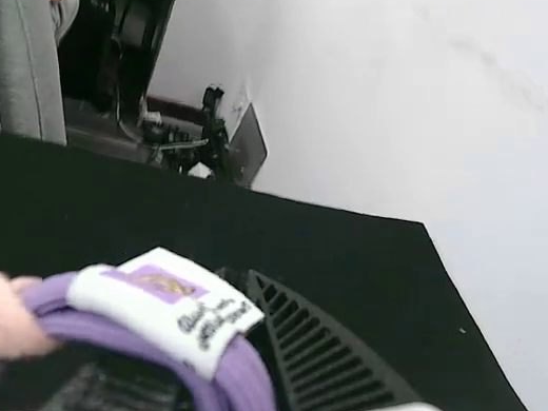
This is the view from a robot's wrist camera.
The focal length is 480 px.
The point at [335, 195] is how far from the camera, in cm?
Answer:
105.5 cm
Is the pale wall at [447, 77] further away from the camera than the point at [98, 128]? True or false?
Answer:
false
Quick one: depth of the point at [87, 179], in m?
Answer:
0.492 m
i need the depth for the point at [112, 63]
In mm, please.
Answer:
1716 mm
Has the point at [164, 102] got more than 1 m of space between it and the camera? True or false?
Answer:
true
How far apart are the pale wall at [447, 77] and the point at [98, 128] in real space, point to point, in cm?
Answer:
126.2 cm
